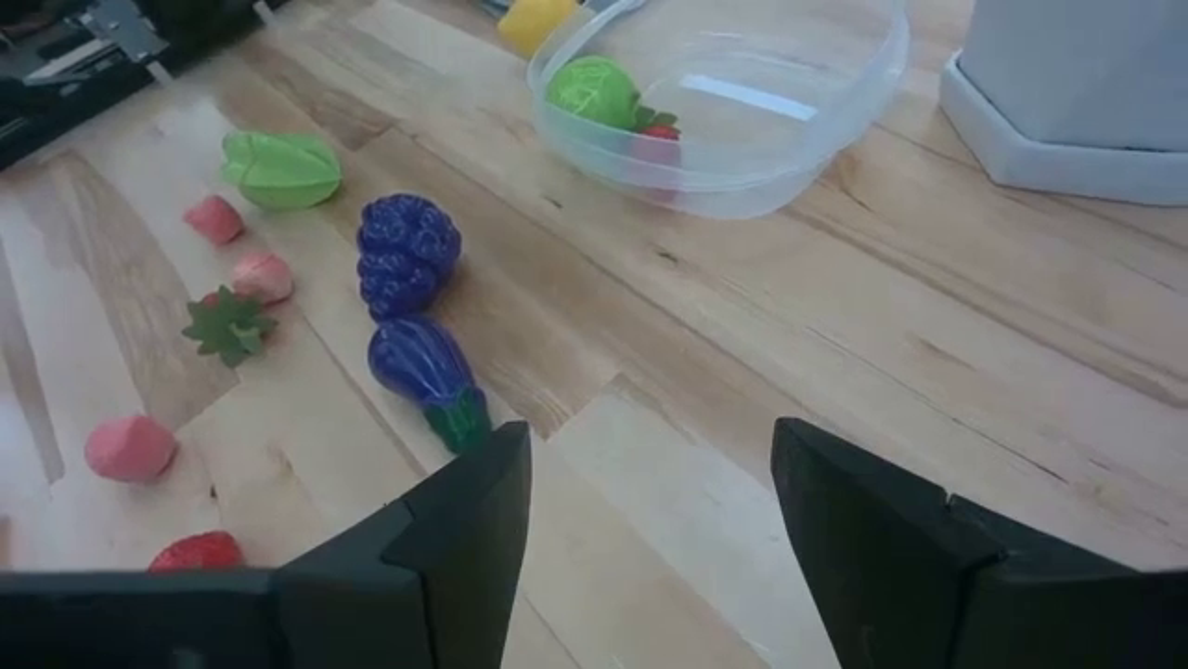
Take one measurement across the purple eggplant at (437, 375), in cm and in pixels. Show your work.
True size ≈ 2.7 cm
Edges: (415, 400), (461, 351)
Size in pixels = √((461 − 415)² + (400 − 351)²) = 67 px
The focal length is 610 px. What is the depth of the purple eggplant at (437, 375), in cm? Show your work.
Depth = focal length × true size / size in pixels = 610 × 2.7 / 67 = 24.6 cm
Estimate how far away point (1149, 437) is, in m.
0.200
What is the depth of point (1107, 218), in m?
0.249
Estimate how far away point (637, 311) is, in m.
0.277
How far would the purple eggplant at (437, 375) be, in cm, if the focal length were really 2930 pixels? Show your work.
Depth = focal length × true size / size in pixels = 2930 × 2.7 / 67 = 118.1 cm
